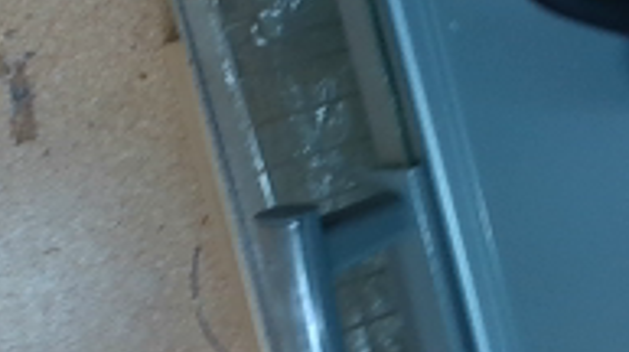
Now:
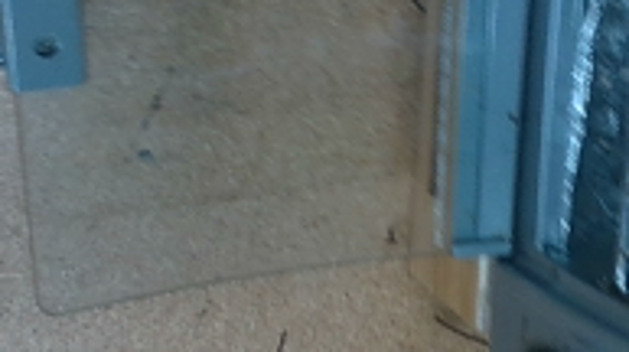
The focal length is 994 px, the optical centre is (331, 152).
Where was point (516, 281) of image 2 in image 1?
out of view
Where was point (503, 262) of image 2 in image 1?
out of view
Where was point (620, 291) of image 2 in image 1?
out of view
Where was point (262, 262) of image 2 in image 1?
out of view
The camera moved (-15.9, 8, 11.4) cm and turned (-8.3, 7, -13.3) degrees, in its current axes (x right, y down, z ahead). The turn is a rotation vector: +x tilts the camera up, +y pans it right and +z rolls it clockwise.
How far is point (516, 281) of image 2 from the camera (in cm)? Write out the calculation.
In image 1: out of view, so can't triangulate
Depth by eye ≈ 36.9 cm
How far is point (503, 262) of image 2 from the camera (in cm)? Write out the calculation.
In image 1: out of view, so can't triangulate
Depth by eye ≈ 37.9 cm
